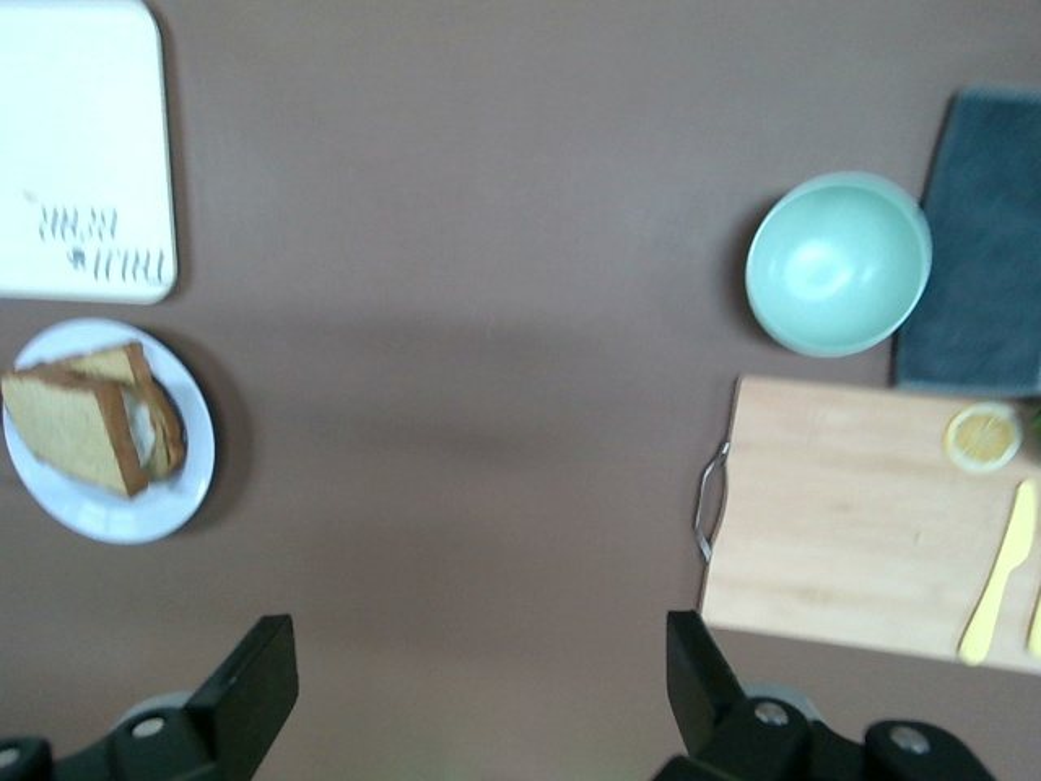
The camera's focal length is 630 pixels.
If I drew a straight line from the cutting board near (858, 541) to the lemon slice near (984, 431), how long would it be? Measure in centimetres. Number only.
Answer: 13.8
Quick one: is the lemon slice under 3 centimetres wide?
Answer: No
